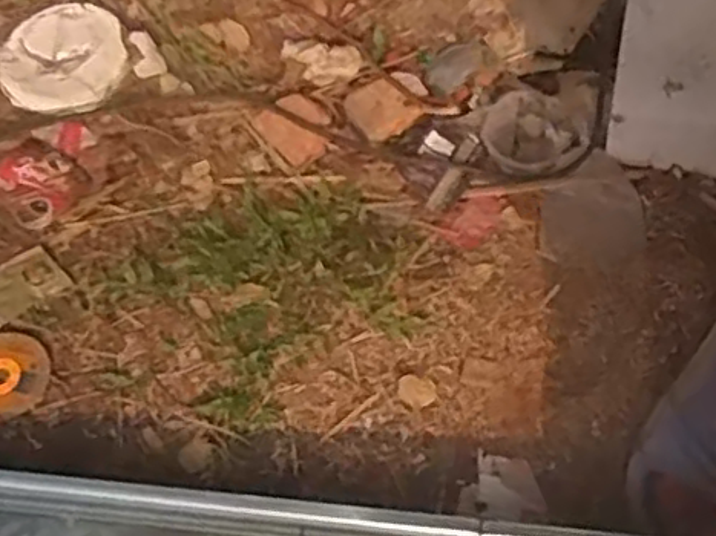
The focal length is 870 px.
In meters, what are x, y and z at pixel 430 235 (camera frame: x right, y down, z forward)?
(0.071, -0.032, 0.838)

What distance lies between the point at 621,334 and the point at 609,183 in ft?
0.53

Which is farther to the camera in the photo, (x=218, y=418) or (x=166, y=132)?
(x=166, y=132)

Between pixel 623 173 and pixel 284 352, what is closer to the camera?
pixel 284 352

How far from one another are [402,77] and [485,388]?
14.22 inches

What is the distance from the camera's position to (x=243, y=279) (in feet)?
2.60

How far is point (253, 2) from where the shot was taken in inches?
38.73

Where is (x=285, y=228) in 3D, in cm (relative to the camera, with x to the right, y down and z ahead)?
(-6.5, -3.7, 83.3)

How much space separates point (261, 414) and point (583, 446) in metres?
0.27

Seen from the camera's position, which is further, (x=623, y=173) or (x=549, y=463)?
(x=623, y=173)

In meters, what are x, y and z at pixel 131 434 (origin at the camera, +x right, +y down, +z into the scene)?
(-0.182, 0.136, 0.744)

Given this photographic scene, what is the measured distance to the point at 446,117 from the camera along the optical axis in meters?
0.89

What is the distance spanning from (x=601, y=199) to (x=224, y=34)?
44.8 centimetres

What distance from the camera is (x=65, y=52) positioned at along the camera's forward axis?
0.96 meters

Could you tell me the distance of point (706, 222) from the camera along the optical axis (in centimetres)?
80.8

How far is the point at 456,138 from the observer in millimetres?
882

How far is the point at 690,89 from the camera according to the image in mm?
774

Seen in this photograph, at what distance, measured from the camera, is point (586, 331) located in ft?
2.52

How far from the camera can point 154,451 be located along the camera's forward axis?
2.410 feet

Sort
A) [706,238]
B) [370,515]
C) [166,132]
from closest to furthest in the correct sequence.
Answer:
[370,515] → [706,238] → [166,132]

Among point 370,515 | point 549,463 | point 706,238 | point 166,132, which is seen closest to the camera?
point 370,515

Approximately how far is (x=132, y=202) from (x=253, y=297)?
18.0cm

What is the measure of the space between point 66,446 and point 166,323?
126 millimetres
